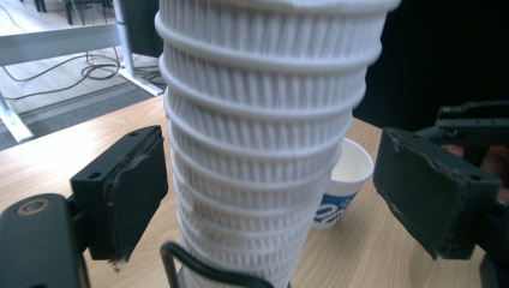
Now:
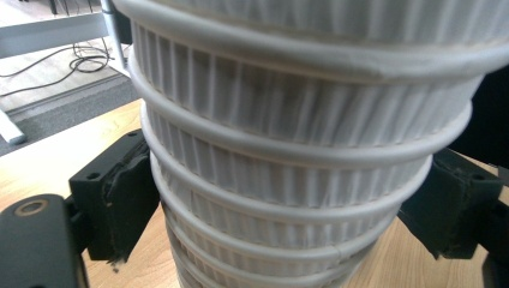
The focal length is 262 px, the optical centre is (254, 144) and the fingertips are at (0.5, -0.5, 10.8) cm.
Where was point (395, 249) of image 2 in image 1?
[383, 239]
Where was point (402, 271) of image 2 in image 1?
[389, 259]
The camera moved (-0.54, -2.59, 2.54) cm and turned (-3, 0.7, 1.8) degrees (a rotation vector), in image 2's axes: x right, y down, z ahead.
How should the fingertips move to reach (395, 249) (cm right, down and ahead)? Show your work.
Match in image 1: (383, 239)
Lens distortion: small
With the camera's turn undone = (383, 239) rotated by (3, -0.7, -1.8) degrees = (380, 219)
Disparity in y = 219 - 249 = -30 px
Pixels from centre = 219 - 144 = 75 px
Depth = (focal length * move down - pixels from centre * move ahead) / disparity = (262 * (-2.59) - 75 * 2.54) / (-30) = (-678.58 - 190.5) / (-30) = -869.08 / (-30) = 29.0 cm
Right of the camera ~ 15.8 cm
Down from the camera ~ 11.7 cm
Offset = (right, down, depth) - fingertips = (15.8, 11.7, 29.0) - (0.5, -0.5, 10.8) = (15.3, 12.2, 18.2) cm
Is that point where the fingertips would close? no
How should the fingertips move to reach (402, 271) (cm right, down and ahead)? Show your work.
Match in image 1: (389, 259)
Lens distortion: small
With the camera's turn undone = (389, 259) rotated by (3, -0.7, -1.8) degrees = (385, 238)
Disparity in y = 238 - 271 = -33 px
Pixels from centre = 238 - 144 = 94 px
Depth = (focal length * move down - pixels from centre * move ahead) / disparity = (262 * (-2.59) - 94 * 2.54) / (-33) = (-678.58 - 238.76) / (-33) = -917.34 / (-33) = 27.8 cm
Right of the camera ~ 15.9 cm
Down from the camera ~ 13.7 cm
Offset = (right, down, depth) - fingertips = (15.9, 13.7, 27.8) - (0.5, -0.5, 10.8) = (15.4, 14.2, 17.0) cm
Is that point where the fingertips would close? no
